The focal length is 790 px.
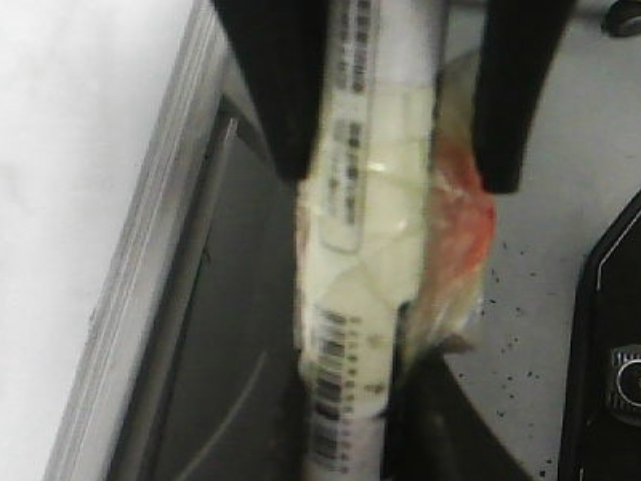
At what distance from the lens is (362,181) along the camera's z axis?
3.47 inches

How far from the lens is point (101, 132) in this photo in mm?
263

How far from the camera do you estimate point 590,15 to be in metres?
1.142

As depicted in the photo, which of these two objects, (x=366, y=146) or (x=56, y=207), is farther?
(x=56, y=207)

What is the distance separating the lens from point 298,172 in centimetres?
9.4

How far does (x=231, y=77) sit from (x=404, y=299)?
0.691 ft

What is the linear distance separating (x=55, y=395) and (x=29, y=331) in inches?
0.88

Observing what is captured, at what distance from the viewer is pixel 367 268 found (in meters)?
0.092

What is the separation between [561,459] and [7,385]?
86.8 cm

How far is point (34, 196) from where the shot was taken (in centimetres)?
25.1

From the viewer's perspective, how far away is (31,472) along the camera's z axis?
0.256m

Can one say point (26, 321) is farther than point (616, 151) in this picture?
No

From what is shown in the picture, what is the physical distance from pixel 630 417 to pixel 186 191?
72.9cm

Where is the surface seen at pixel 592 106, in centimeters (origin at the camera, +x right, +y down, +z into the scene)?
(38.9, -19.1, 110.8)

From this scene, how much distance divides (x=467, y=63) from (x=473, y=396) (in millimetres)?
991

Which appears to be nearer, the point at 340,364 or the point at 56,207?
the point at 340,364

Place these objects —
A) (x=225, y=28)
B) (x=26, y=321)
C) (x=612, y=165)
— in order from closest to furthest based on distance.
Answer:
(x=225, y=28)
(x=26, y=321)
(x=612, y=165)

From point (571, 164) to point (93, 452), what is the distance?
37.35 inches

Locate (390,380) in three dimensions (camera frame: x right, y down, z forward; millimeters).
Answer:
(9, 17, 98)

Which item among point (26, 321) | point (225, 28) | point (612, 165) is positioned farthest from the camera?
point (612, 165)

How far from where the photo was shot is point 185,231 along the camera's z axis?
0.960 ft

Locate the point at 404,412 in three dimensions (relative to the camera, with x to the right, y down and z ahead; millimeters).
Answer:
(11, 22, 101)

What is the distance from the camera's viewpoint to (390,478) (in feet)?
0.348
